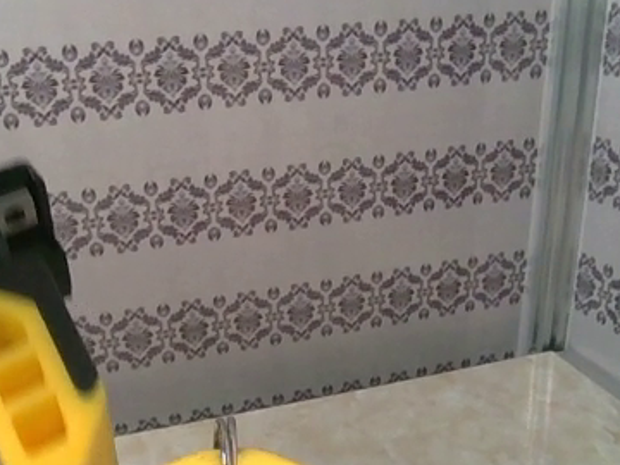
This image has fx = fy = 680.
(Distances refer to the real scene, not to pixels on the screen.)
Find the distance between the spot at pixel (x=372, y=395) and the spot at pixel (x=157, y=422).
237 mm.
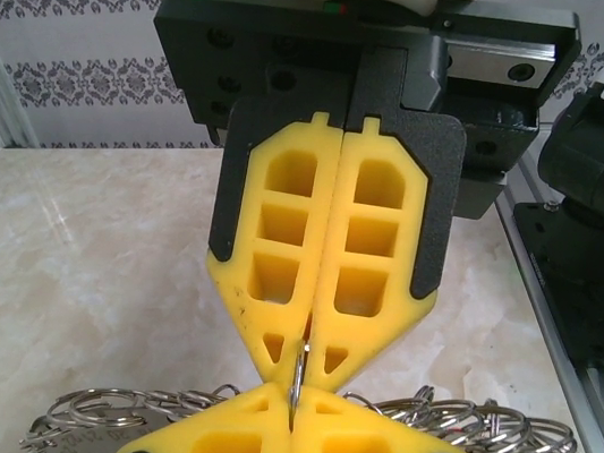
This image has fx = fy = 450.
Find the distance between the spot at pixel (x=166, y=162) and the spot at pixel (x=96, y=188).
97 mm.
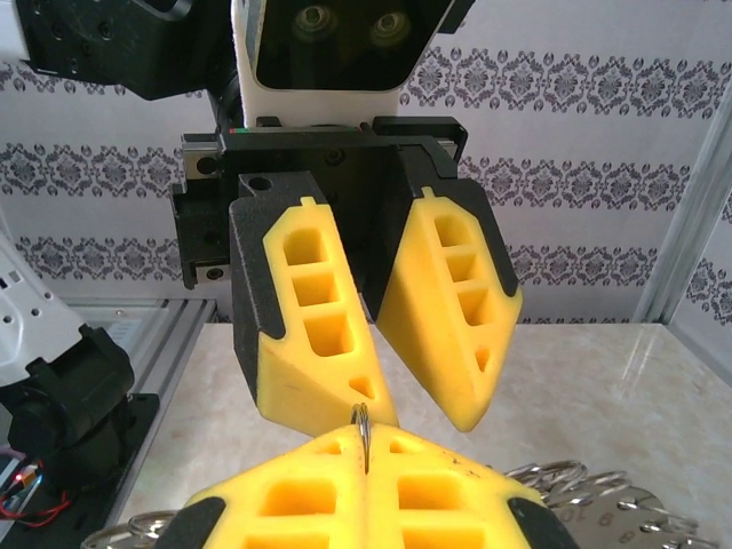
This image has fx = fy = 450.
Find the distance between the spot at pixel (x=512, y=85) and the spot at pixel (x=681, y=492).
500 mm.
